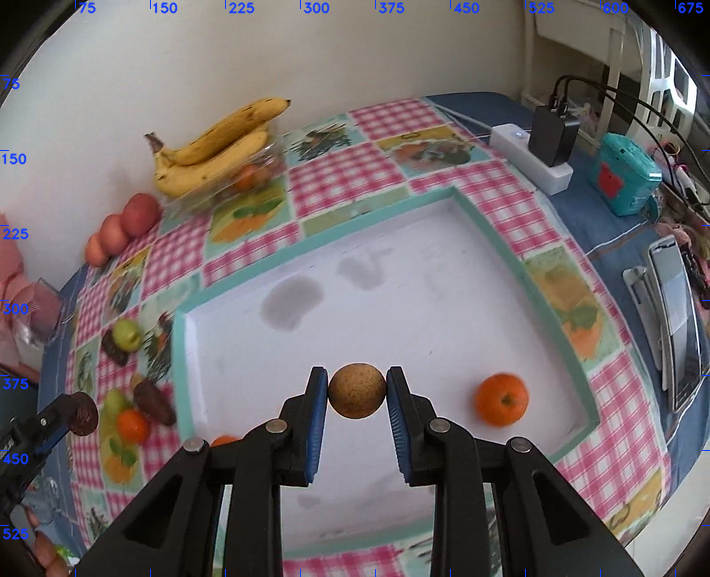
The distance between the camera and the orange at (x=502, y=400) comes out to fourteen centimetres.
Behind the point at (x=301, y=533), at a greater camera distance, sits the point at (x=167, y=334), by eleven centimetres.
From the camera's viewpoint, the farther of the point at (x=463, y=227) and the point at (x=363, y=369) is the point at (x=463, y=227).
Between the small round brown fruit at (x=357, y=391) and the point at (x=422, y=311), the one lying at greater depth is the point at (x=422, y=311).
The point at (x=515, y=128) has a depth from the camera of twenty-five centimetres.
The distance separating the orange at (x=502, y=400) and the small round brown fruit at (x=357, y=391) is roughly nine centimetres.
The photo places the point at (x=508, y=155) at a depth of twenty-six centimetres.
